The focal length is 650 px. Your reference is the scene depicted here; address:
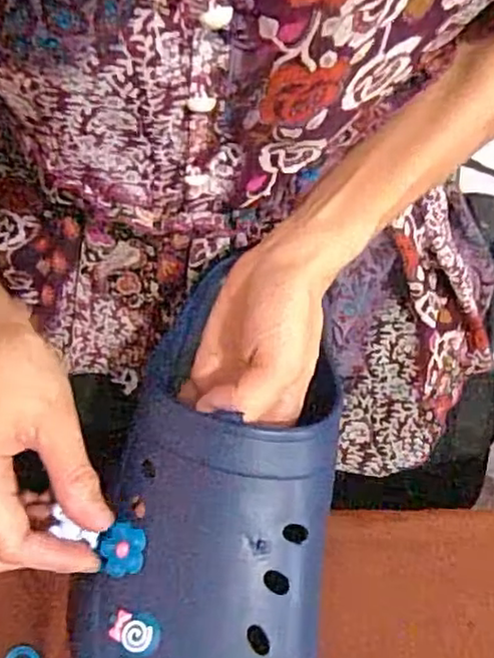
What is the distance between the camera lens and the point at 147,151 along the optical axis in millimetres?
337

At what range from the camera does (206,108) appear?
0.298 meters

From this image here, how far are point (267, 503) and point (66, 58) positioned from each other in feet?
0.703

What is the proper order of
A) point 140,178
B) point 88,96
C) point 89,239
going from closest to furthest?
point 88,96 < point 140,178 < point 89,239

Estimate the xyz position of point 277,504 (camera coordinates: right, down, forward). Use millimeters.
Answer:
(14, 83, 305)

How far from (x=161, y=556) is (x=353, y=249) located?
17.8 centimetres

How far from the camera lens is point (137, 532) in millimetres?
305

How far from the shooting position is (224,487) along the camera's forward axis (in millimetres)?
307

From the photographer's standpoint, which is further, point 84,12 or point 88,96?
point 88,96

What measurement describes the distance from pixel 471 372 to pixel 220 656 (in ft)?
1.157

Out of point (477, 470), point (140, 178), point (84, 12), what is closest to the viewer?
point (84, 12)

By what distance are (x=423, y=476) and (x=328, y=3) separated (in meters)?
0.472

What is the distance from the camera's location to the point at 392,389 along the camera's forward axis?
49.6 centimetres

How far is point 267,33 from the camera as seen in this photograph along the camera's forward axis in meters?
0.262

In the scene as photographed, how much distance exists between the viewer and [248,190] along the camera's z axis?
353 millimetres

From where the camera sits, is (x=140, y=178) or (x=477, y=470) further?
(x=477, y=470)

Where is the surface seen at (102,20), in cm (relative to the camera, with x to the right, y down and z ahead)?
(-5.7, -12.2, 26.3)

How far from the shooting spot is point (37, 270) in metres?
0.465

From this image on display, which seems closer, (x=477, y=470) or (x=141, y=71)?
(x=141, y=71)

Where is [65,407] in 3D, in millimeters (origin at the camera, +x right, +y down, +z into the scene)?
(-89, 38, 314)

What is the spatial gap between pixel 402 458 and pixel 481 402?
0.149 m

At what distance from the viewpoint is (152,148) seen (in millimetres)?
334

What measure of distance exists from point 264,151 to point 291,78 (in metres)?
0.060
